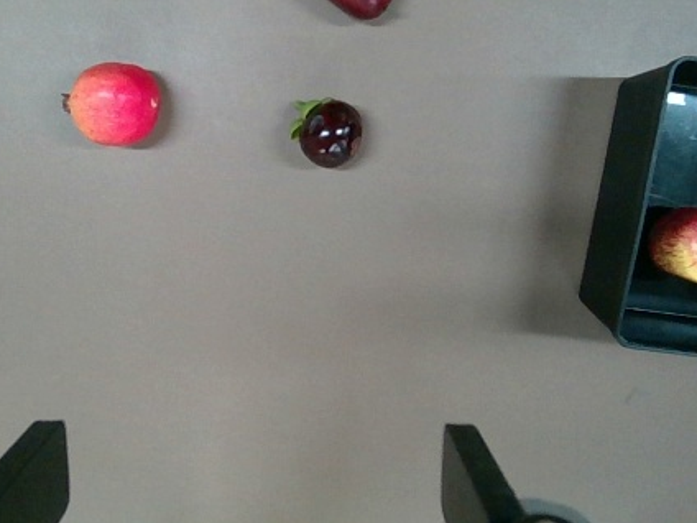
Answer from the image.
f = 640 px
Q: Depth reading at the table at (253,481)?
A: 68.5 centimeters.
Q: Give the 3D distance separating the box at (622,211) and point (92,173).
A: 49.1 centimeters.
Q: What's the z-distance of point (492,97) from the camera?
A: 60.9 centimeters.
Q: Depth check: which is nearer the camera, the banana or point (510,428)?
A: I can't tell, because I don't see any banana.
